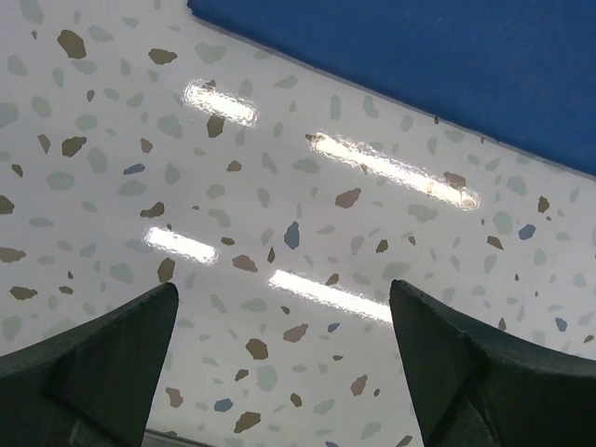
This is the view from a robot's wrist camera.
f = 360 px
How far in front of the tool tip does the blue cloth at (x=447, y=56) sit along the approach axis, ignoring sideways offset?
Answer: approximately 194 mm
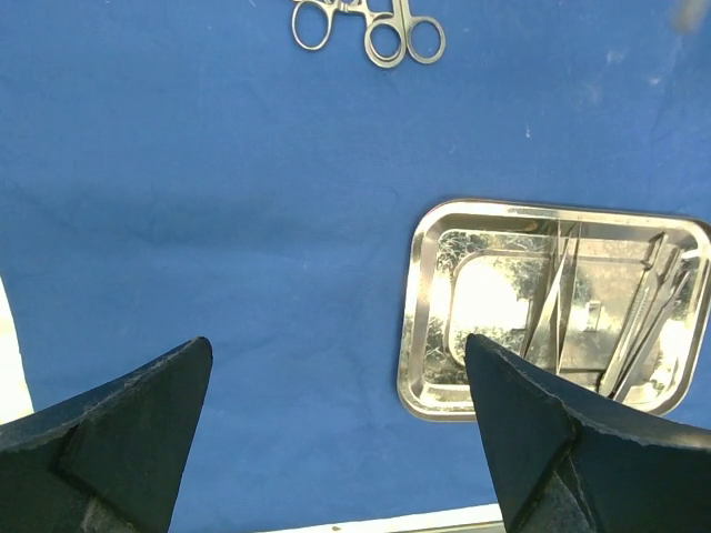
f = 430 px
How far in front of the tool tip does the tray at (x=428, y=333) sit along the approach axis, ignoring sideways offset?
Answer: approximately 95 mm
